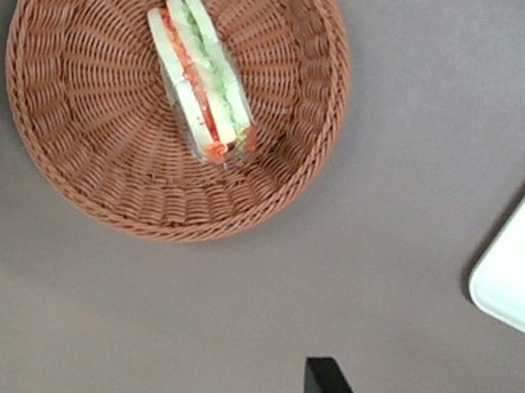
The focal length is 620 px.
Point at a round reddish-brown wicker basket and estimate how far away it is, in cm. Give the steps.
Pixel: (93, 114)
Opposite edges: (7, 69), (348, 69)
Apparent span = 348 − 7 = 341 px
Real span ≈ 29.1 cm
Depth = focal length × real span / apparent span = 620 × 29.1 / 341 = 52.9 cm
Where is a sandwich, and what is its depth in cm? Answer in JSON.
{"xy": [199, 74], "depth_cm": 49.0}
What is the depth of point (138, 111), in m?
0.58
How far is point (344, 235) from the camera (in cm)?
62.0
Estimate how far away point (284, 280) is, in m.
0.64
